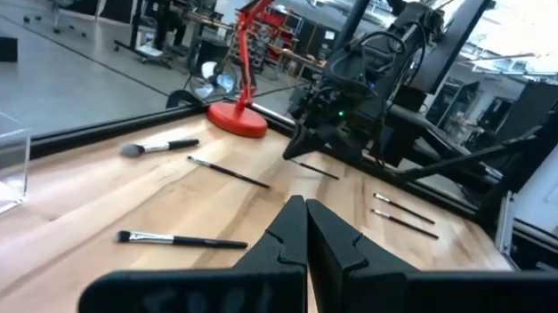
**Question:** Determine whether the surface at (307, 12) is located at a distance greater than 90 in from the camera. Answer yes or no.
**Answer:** yes

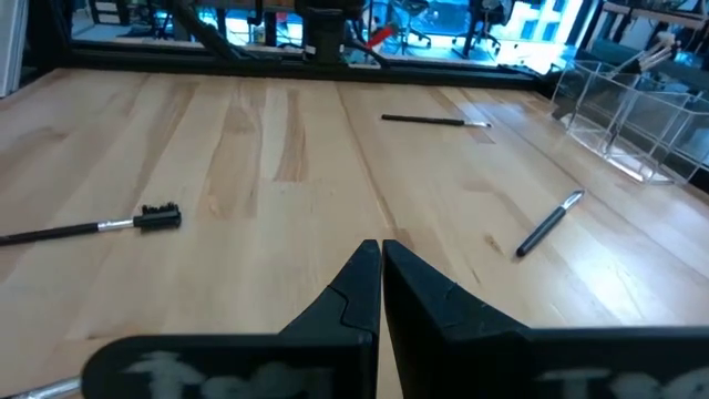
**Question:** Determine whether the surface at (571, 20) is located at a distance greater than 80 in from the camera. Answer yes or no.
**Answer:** yes

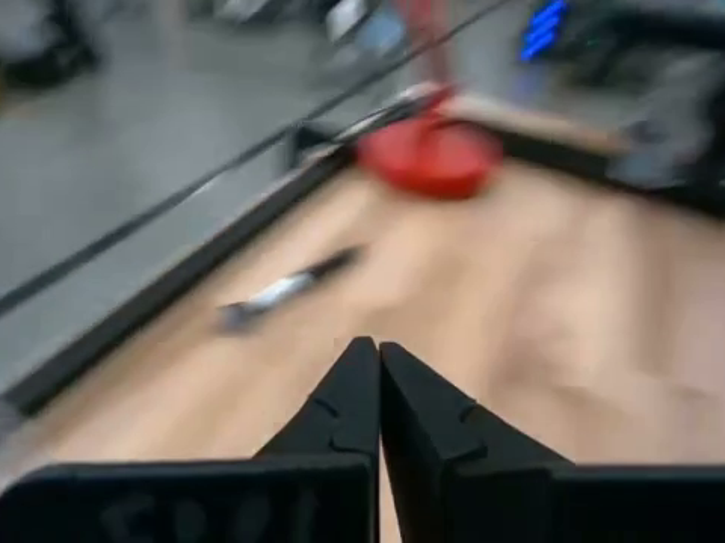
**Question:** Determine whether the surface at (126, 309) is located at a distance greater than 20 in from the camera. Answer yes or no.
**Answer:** no

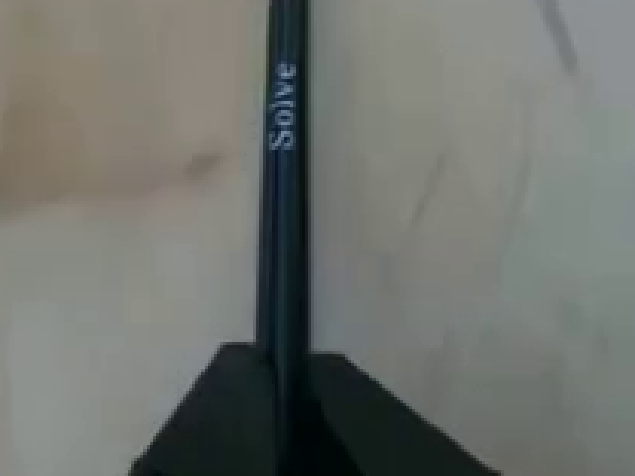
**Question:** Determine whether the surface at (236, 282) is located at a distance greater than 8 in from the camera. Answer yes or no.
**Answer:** no

